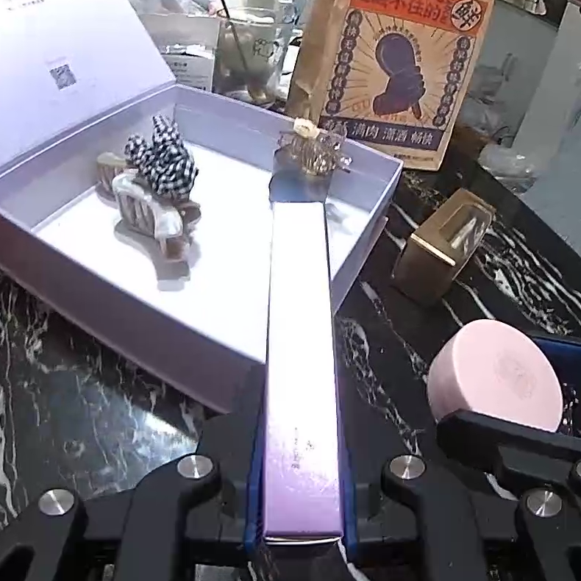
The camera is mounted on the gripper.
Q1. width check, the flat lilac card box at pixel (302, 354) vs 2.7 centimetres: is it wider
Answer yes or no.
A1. No

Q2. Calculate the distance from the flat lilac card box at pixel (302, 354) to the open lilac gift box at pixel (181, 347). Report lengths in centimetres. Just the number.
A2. 12.3

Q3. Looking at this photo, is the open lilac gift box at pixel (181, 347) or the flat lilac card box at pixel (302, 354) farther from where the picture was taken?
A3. open lilac gift box

